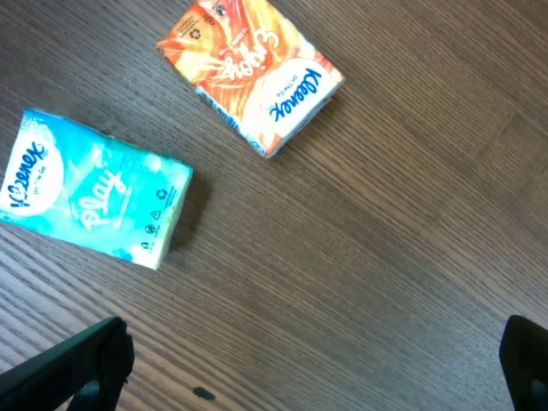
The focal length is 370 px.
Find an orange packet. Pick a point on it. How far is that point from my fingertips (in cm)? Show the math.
Where the fingertips would meet: pixel (313, 337), depth ~ 9.5 cm
Orange packet: pixel (266, 80), depth ~ 16.8 cm
Forward = object depth - fingertip depth = 16.8 - 9.5 = 7.3 cm
Right of the fingertips ~ -2.2 cm
Down from the fingertips ~ -9.1 cm
Total distance = sqrt(forward**2 + right**2 + down**2) = sqrt(7.3**2 + (-2.2)**2 + (-9.1)**2) = 11.9 cm
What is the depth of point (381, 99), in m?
0.205
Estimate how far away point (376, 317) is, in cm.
21.9
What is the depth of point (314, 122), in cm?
20.2
